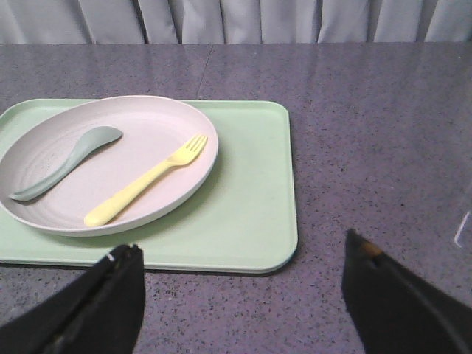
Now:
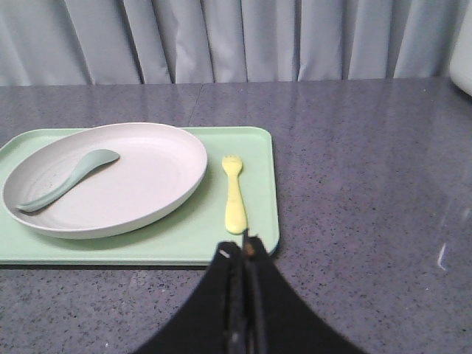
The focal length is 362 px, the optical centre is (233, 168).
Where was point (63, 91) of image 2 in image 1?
[61, 51]
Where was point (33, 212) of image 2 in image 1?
[28, 201]
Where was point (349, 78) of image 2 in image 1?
[376, 41]
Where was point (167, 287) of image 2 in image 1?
[174, 294]
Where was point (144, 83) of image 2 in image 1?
[148, 43]
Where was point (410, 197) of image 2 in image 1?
[443, 191]
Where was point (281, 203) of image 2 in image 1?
[299, 195]
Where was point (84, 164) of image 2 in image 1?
[83, 143]
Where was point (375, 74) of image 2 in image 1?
[405, 36]
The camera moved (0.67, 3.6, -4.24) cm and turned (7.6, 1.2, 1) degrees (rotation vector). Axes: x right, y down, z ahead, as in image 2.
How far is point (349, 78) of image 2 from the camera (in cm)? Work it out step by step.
In image 1: (376, 41)
Lens distortion: small
Corrected for the turn = (376, 41) rotated by (-7.6, -1.2, -1) degrees = (361, 91)
Parallax in y = 91 - 78 = 13 px
Pixels from centre = 91 - 168 = -77 px
Depth = (focal length × move down - pixels from centre × move ahead) / parallax = (362 × 3.6 - (-77) × (-4.24)) / 13 = (1303.2 - 326.48) / 13 = 976.72 / 13 = 75.1 cm
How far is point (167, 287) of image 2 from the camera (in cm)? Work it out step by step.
In image 1: (174, 294)
Lens distortion: small
Corrected for the turn = (174, 294) rotated by (-7.6, -1.2, -1) degrees = (165, 353)
Parallax in y = 353 - 287 = 66 px
Pixels from centre = 353 - 168 = 185 px
Depth = (focal length × move down - pixels from centre × move ahead) / parallax = (362 × 3.6 - 185 × (-4.24)) / 66 = (1303.2 - (-784.4)) / 66 = 2087.6 / 66 = 31.6 cm
